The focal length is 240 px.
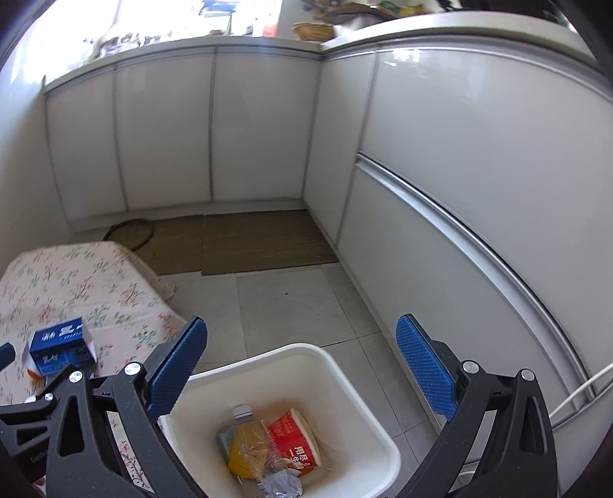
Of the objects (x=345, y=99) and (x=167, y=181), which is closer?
(x=345, y=99)

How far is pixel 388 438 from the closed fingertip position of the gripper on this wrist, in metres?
0.205

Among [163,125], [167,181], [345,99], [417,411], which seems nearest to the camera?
[417,411]

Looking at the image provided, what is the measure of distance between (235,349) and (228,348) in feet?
0.059

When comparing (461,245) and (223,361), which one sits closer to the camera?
(461,245)

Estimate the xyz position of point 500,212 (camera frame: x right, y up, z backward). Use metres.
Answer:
(0.273, 0.056, -0.234)

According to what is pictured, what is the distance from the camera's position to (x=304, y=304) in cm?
68.0

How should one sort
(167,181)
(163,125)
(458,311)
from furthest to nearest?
(167,181) → (163,125) → (458,311)

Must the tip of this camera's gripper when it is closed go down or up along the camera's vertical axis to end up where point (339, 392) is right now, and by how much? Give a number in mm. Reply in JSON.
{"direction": "down", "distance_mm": 135}

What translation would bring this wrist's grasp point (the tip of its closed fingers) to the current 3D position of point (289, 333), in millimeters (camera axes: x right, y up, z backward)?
(-35, -173, -467)

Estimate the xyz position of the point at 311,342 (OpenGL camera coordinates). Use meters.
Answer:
(0.025, -0.230, -0.582)

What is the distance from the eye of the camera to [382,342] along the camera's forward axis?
59.2 cm

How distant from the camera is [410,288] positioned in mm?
440

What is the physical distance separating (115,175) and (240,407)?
957mm

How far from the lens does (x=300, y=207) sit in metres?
1.092

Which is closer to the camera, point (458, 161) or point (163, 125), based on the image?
point (458, 161)

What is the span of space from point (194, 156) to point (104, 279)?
63.4 centimetres

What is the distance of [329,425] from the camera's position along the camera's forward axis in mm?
306

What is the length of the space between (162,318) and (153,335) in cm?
3.6

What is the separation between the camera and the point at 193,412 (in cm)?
24.7

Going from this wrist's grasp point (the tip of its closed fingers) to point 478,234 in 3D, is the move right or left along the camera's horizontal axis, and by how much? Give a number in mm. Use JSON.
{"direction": "right", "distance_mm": 258}

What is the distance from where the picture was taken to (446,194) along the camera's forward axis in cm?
33.0

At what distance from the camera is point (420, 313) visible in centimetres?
41.0

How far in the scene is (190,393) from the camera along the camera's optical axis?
230mm

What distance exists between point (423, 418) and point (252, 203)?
1.002 m

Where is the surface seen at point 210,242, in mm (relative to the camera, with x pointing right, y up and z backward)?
(-345, 41, -848)
